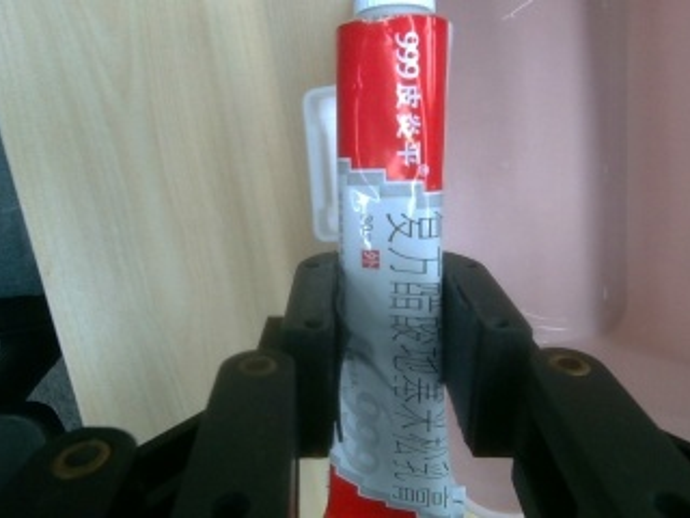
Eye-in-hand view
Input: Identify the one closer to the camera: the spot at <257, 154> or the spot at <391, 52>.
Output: Going with the spot at <391, 52>.
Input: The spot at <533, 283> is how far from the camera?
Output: About 0.264 m.
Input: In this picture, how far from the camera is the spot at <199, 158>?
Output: Looks like 0.236 m.
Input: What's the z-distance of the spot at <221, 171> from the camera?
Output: I'd estimate 0.239 m.
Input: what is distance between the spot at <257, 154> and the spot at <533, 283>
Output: Best guess: 0.167 m.
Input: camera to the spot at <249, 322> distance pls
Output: Its depth is about 0.254 m.
